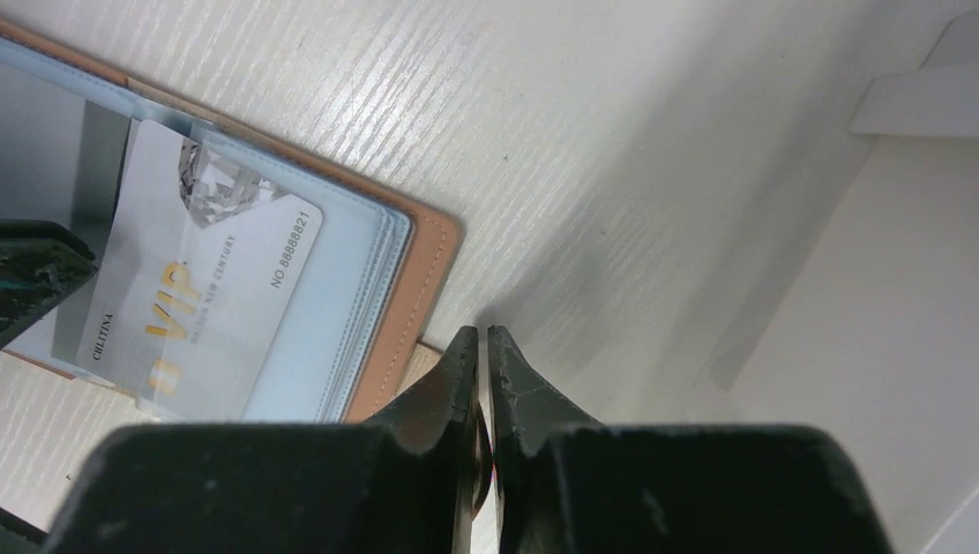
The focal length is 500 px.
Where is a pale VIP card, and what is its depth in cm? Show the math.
Pixel: (213, 237)
Edge pixels: (107, 245), (281, 317)
Span in the image = sqrt((281 - 107)^2 + (317 - 245)^2) = 188 px
Real span ≈ 5.6 cm
Distance from the camera = focal length * real span / span in the image = 500 * 5.6 / 188 = 14.9 cm
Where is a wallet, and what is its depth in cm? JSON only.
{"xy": [382, 251], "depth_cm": 14.7}
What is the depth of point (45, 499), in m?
0.190
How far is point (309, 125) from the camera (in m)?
0.139
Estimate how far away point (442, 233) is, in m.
0.144
